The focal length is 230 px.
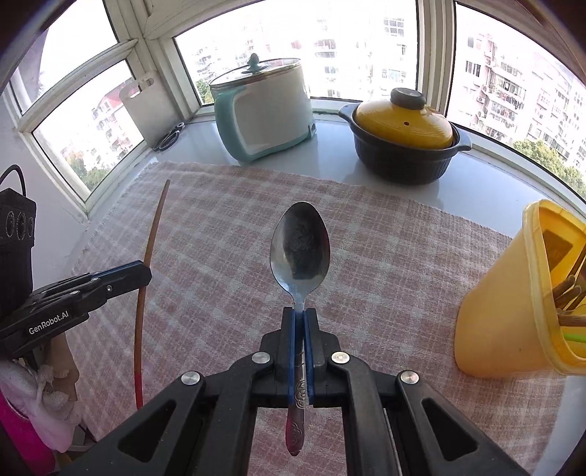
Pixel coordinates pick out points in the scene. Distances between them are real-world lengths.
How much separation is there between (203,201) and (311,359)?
32.3 cm

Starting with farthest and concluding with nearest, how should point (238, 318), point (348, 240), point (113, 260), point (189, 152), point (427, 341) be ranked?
point (189, 152), point (113, 260), point (348, 240), point (238, 318), point (427, 341)

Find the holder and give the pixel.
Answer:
(502, 314)

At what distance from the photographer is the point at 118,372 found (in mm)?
205

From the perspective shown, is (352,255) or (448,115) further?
(448,115)

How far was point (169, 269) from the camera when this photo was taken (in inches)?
10.88

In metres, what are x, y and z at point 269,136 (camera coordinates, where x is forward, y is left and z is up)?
(0.335, 0.042, 0.195)

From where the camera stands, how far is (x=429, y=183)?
270 mm

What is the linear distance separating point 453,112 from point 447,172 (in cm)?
17.6

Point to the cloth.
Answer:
(385, 256)

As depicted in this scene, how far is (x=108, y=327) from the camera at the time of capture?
0.243 metres

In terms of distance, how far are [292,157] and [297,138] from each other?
0.041 m

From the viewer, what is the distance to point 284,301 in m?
0.228

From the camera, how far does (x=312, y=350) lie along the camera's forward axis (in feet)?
0.272

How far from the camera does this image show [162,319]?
0.239 metres

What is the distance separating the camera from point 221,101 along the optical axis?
0.837 ft

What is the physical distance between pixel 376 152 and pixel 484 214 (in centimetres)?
18.7

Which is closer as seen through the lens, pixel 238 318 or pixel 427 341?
pixel 427 341

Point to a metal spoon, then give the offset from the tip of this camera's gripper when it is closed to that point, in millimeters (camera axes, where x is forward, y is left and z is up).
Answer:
(299,245), offset (3, -2, 42)

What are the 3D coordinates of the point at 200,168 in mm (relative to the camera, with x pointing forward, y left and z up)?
(392, 186, 169)
